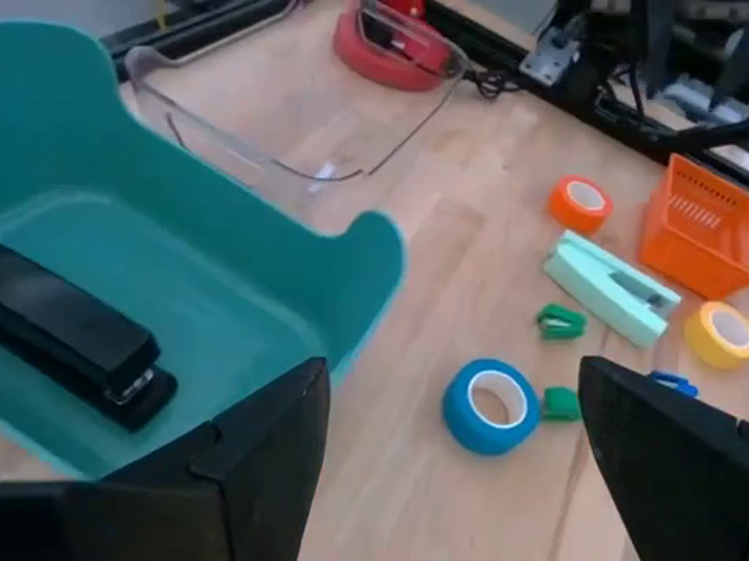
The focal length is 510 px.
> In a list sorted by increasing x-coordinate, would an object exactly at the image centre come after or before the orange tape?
before
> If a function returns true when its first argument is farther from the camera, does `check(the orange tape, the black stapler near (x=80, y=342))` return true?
yes
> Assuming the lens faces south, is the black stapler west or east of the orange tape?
east
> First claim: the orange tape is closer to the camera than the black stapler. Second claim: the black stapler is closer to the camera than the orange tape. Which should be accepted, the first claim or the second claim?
the second claim
